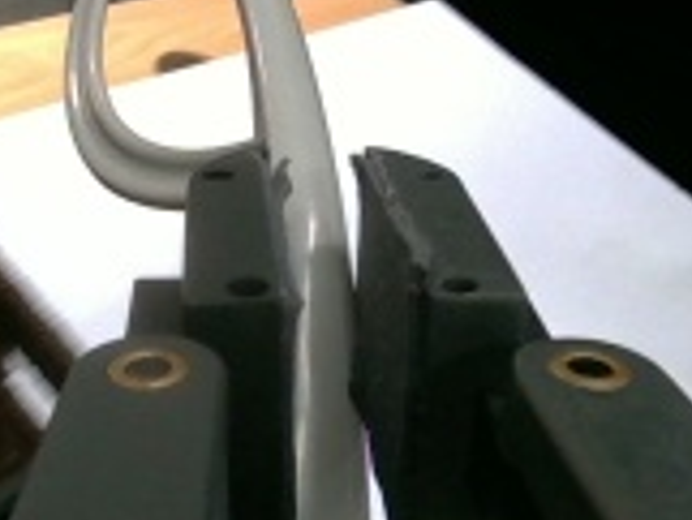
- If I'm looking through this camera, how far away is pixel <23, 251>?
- 43.8 cm.
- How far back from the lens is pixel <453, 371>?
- 8.2 cm.
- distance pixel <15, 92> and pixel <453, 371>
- 52.8 cm.
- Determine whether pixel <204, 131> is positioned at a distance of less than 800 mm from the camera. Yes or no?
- Yes.
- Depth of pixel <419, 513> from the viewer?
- 8.6 cm.
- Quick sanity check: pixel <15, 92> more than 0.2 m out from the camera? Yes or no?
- Yes.
